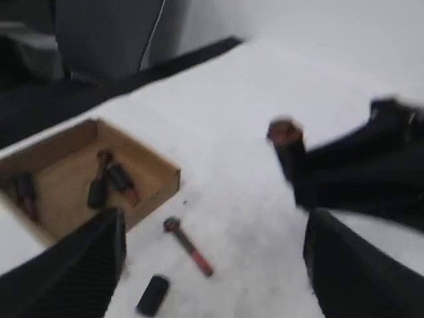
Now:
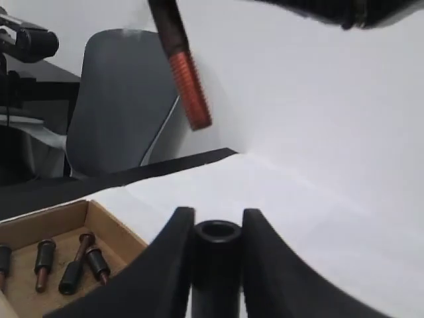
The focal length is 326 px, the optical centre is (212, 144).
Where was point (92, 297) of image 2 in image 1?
on the gripper
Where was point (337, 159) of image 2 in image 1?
[354, 38]
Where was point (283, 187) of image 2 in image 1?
[294, 76]
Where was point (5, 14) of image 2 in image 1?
out of view
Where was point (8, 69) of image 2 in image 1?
out of view
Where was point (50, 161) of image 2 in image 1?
[46, 64]
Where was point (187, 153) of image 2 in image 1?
[188, 45]
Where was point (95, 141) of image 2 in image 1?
[88, 40]
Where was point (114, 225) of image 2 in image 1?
[128, 140]
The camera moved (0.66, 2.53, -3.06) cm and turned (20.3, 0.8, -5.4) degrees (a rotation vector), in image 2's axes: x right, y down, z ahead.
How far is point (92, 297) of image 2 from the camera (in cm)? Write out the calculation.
In image 1: it moves with the camera, so can't triangulate
Estimated depth ≈ 6.5 cm
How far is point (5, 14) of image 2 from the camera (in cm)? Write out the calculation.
In image 1: out of view, so can't triangulate
Estimated depth ≈ 106.8 cm
